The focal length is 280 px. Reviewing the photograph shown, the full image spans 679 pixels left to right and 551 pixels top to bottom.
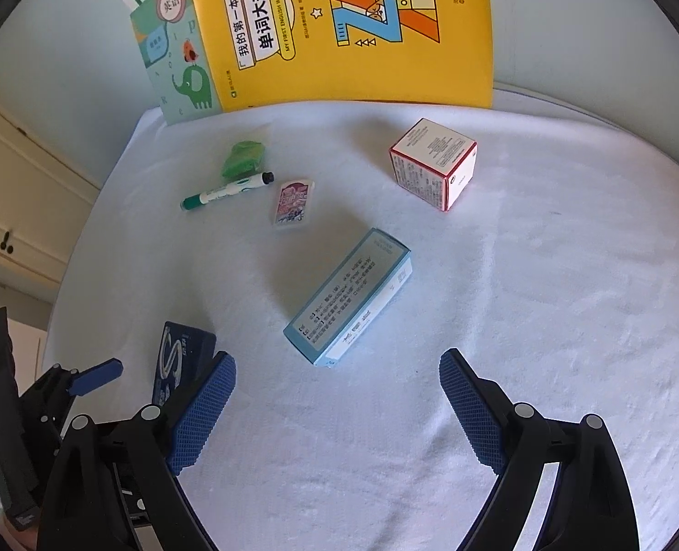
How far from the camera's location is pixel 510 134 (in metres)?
0.19

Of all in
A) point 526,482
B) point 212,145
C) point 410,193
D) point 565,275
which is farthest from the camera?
point 212,145

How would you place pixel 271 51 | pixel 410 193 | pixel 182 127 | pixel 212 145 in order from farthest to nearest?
1. pixel 182 127
2. pixel 212 145
3. pixel 271 51
4. pixel 410 193

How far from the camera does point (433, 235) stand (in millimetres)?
181

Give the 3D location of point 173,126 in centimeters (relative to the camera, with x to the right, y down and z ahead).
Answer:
(-28.6, -26.0, 37.4)

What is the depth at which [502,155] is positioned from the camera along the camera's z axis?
18.5cm

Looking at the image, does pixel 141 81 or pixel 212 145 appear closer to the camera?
pixel 212 145

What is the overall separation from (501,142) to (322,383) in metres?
0.23

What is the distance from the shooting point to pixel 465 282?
0.539 feet

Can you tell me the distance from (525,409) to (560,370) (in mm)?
101

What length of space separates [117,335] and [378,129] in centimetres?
35.5

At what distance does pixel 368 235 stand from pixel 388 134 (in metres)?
0.12

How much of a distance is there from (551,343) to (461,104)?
21.4cm

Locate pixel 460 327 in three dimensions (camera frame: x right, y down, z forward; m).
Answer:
(0.073, 0.031, 0.156)

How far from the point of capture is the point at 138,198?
12.88 inches

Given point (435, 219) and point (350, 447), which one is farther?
point (435, 219)

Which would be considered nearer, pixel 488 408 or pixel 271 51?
pixel 488 408

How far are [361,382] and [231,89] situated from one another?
14.27 inches

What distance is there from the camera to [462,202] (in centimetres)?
18.2

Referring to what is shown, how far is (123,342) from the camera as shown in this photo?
24.0 cm

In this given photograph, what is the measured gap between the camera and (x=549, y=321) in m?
0.14

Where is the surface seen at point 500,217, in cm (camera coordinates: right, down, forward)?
(11.2, -4.1, 17.0)

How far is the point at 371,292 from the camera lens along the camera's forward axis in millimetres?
149
